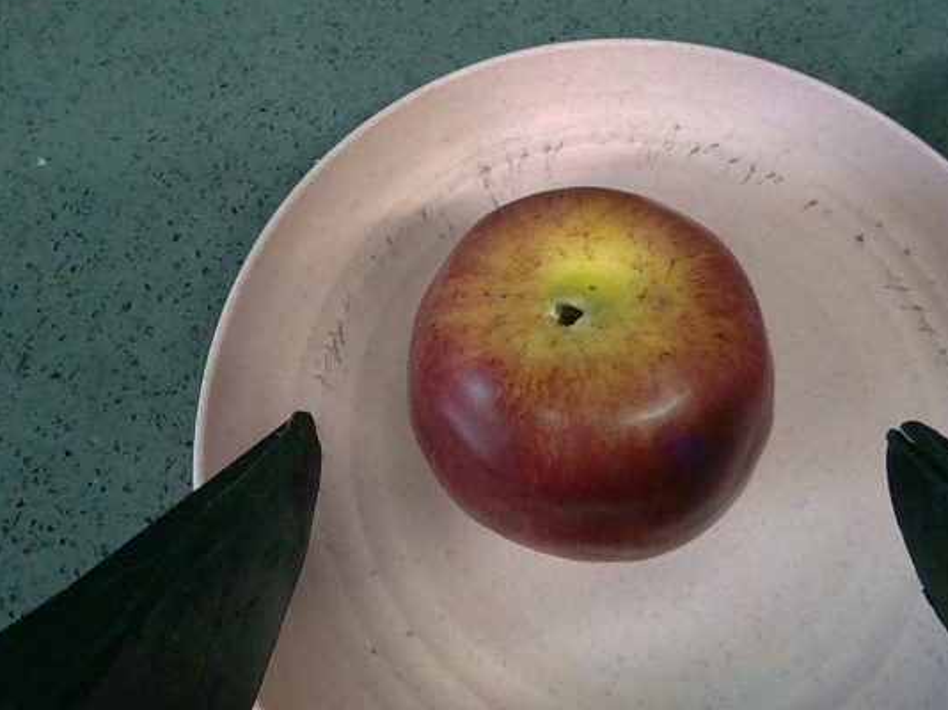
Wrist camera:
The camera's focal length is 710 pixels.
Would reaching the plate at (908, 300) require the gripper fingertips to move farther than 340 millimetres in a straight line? nope
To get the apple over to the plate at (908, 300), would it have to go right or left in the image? right
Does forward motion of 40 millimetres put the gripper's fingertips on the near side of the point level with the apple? nope
